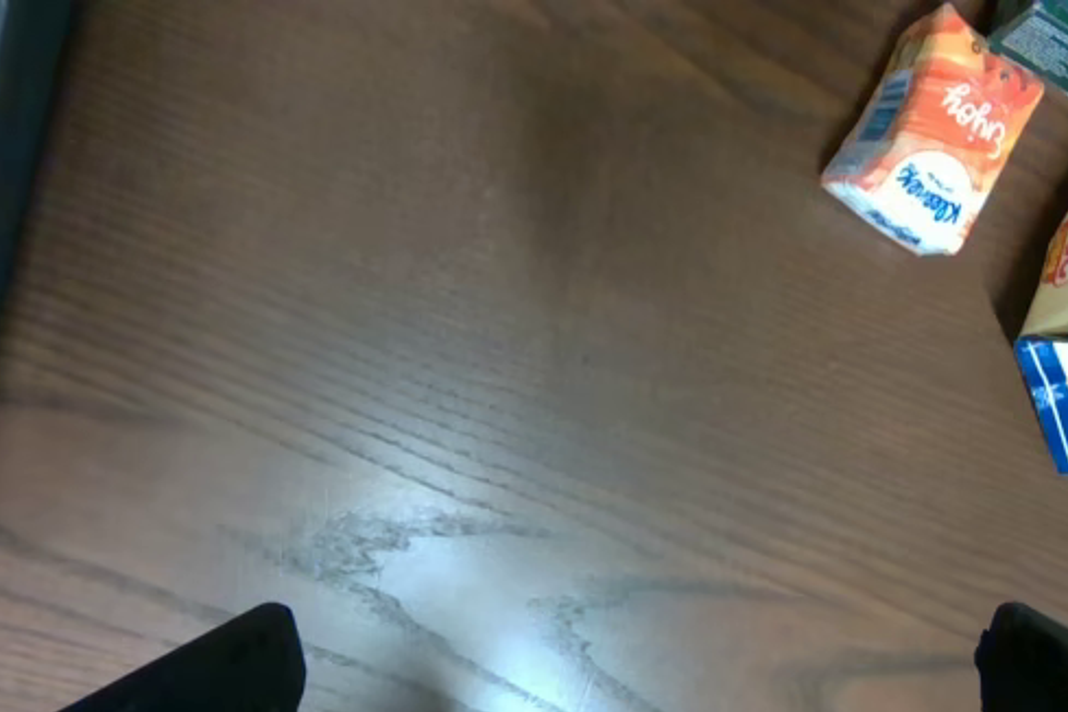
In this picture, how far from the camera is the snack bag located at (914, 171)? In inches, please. It's about 9.7 in away.
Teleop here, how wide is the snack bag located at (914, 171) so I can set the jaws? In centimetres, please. Close to 5.2 cm.
